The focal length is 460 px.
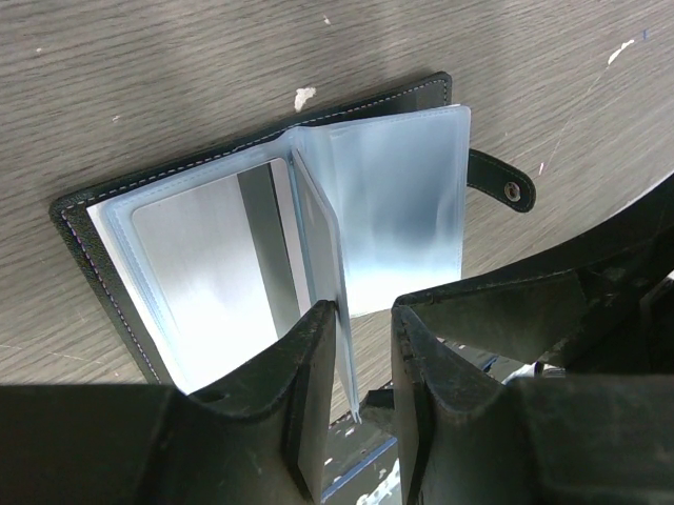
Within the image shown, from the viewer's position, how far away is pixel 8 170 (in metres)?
0.128

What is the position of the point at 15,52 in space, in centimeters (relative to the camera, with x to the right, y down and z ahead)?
(-7.9, -5.0, 11.8)

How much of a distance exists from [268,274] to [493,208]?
0.150m

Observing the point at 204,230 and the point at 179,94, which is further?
the point at 204,230

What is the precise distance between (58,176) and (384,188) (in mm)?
109

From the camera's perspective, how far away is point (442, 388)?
0.247 ft

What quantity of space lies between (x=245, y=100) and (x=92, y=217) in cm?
6.1

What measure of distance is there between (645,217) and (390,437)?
246 mm

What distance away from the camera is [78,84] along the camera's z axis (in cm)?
12.8

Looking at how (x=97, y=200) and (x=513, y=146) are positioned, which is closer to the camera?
(x=97, y=200)

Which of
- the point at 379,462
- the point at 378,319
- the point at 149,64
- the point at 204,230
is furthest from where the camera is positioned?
the point at 379,462

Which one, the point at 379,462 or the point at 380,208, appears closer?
the point at 380,208

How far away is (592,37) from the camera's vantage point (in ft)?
0.829

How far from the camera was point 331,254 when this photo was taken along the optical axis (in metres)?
0.151

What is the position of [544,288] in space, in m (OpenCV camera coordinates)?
(0.072, 0.012, 0.152)

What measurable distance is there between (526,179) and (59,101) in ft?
0.569

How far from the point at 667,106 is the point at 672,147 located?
0.219 ft

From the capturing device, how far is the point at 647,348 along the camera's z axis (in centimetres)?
13.7

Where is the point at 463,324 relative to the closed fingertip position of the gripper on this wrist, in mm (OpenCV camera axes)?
(42, 10, 28)

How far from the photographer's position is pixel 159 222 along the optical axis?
0.158 meters

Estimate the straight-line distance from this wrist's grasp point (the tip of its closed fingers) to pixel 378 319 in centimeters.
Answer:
10.9

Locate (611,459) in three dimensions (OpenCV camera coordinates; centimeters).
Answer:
(1.8, 1.4, 2.9)

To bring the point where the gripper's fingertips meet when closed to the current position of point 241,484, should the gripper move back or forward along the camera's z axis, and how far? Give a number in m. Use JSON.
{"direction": "back", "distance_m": 0.097}

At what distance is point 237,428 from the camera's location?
45 millimetres

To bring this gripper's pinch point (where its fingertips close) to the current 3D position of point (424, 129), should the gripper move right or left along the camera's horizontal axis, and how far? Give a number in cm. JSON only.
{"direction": "right", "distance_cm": 2.6}

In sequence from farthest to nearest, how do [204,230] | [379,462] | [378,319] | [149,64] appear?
[379,462] > [378,319] > [204,230] > [149,64]

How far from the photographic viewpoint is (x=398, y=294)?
0.208m
